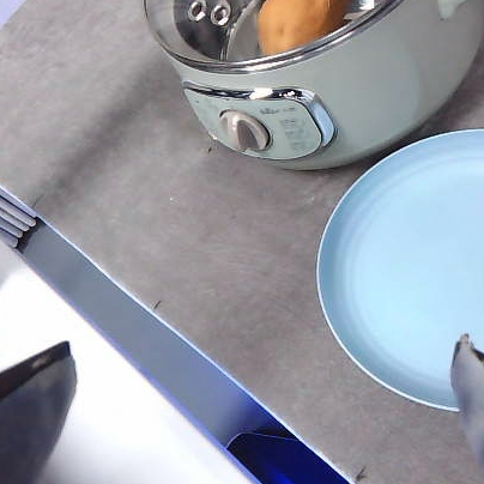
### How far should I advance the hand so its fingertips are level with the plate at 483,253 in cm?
That'd be 23.1 cm.

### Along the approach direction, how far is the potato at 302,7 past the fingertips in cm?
That'd be 32.9 cm.

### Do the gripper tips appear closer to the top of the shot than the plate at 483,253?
No.

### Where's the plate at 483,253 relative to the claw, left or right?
Right.

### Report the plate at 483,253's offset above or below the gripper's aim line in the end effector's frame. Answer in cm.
Shift 6.4 cm down.

